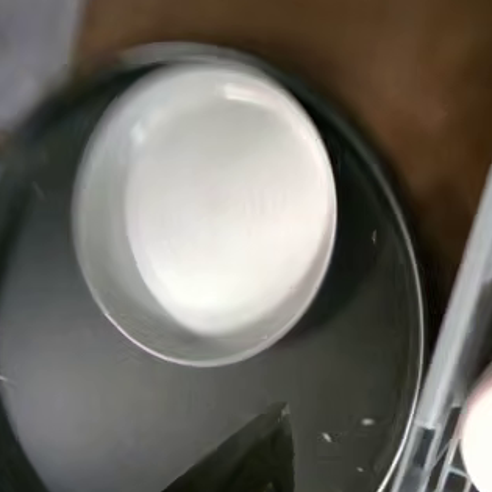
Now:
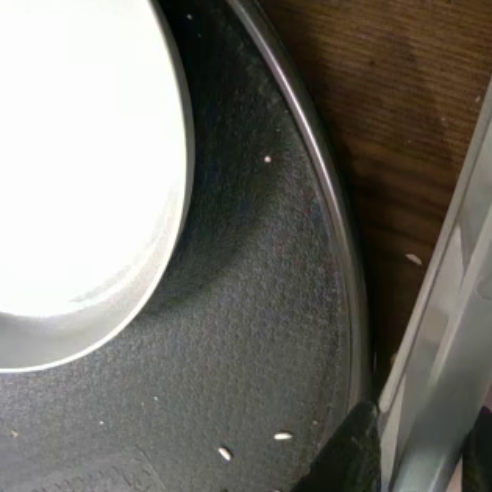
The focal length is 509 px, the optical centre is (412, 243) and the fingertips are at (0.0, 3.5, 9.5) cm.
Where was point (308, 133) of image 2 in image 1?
[399, 223]
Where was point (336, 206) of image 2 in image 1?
[415, 268]
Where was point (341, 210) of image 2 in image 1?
[418, 270]
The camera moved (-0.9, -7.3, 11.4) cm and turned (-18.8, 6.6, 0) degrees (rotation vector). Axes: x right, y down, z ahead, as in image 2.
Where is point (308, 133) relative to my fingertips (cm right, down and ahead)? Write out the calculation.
Match in image 1: (399, 223)
Lens distortion: small
With the camera's turn undone = (399, 223) rotated by (18.8, -6.6, 0) degrees = (336, 46)
Shift in y = 46 − 133 = -87 px
Pixels from centre = 46 − 243 = -197 px
Depth = (focal length × move down − pixels from centre × move ahead) ÷ shift = (509 × (-7.3) − (-197) × 11.4) ÷ (-87) = (-3715.7 − (-2245.8)) ÷ (-87) = -1469.9 ÷ (-87) = 16.9 cm
Right of the camera = (x − centre x) × depth ÷ focal length = (308 − 412) × 16.9 ÷ 509 = -3.5 cm
Down from the camera = (y − centre y) × depth ÷ focal length = (133 − 243) × 16.9 ÷ 509 = -3.7 cm
From the fingertips = (right, down, depth) − fingertips = (-3.5, -3.7, 16.9) − (0.0, 3.5, 9.5) = (-3.5, -7.2, 7.4) cm
Is that point where the fingertips would close? no
